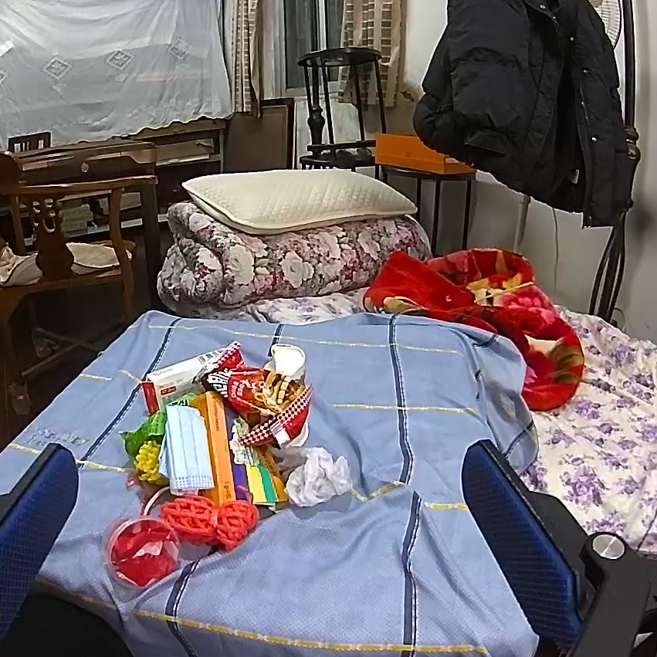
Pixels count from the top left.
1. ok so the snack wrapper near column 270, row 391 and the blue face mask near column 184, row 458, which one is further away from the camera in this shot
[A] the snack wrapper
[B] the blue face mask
A
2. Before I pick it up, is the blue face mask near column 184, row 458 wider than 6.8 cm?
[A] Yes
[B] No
B
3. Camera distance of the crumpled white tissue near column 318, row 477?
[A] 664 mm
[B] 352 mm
B
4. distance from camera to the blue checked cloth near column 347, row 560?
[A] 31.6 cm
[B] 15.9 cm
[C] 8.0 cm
A
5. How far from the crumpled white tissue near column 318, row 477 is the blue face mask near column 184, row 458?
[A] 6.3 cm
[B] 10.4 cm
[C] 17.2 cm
B
